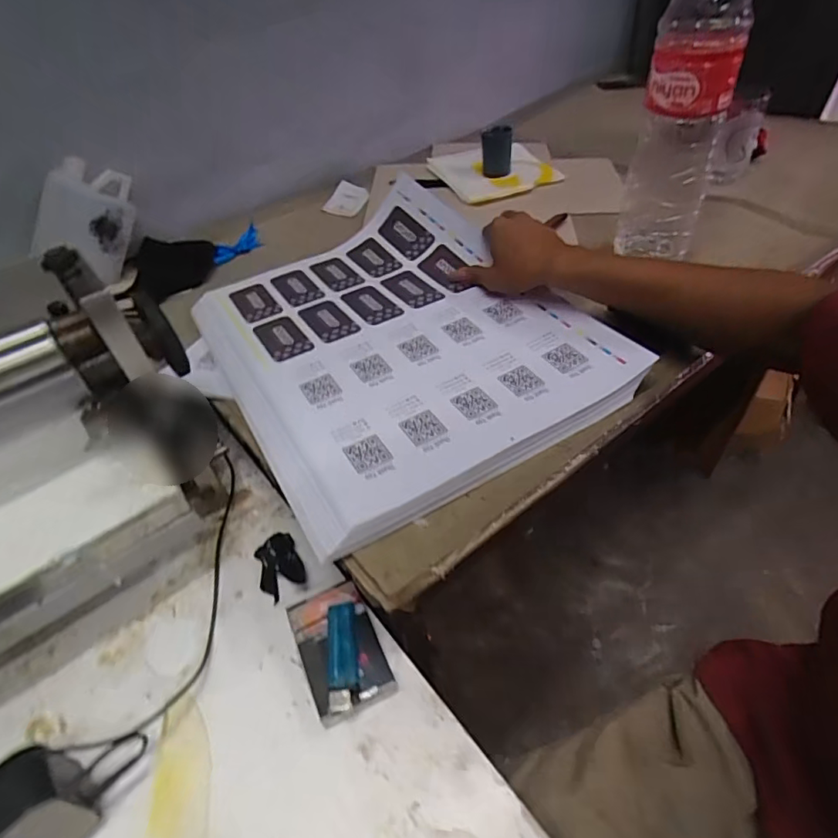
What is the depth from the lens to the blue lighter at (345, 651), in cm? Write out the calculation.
Edge pixels: (341, 602), (346, 712)
True size across the view: about 8.7 cm
Apparent size = sqrt((346 - 341)^2 + (712 - 602)^2) = 110 px
Focal length: about 510 px
Distance from the camera = focal length * true size / apparent size = 510 * 8.7 / 110 = 40.3 cm
